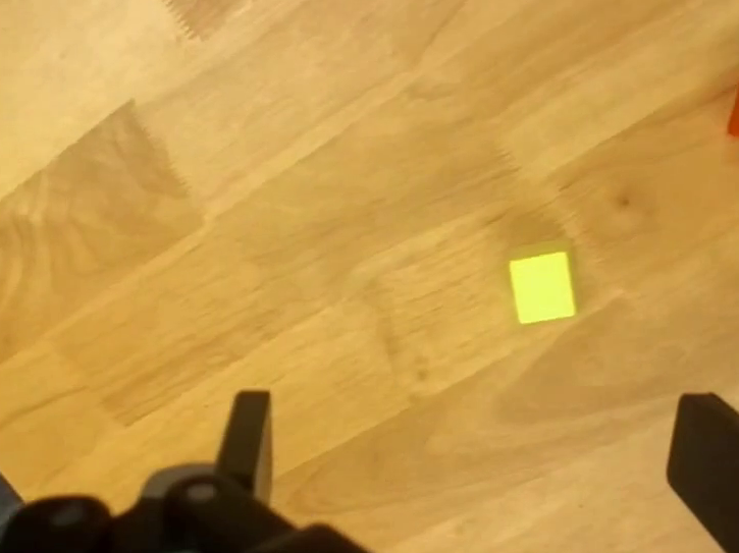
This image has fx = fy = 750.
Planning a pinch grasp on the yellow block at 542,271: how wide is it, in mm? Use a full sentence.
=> For the yellow block at 542,271, the width is 29mm.
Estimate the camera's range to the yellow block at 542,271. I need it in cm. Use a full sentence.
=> From the lens, the yellow block at 542,271 is about 37cm away.
